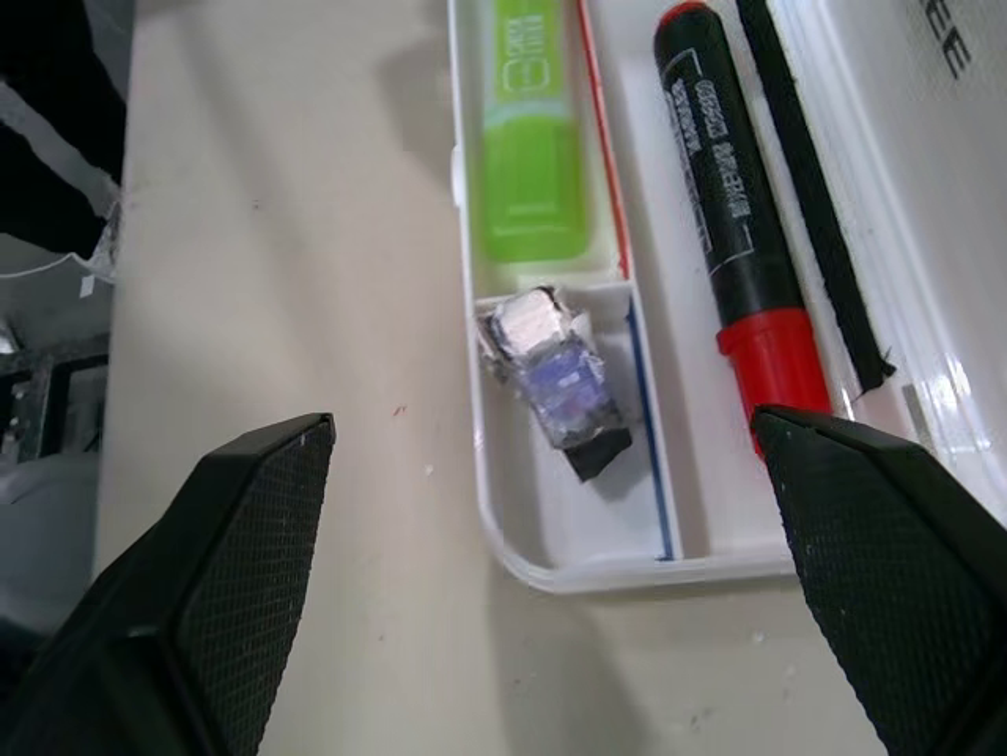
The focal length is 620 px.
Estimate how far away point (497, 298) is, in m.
0.147
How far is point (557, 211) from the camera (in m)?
0.157
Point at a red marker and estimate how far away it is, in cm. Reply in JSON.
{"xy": [738, 221], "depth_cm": 14.1}
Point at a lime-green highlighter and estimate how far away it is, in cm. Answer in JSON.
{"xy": [535, 134], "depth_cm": 16.1}
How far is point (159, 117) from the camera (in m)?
0.205
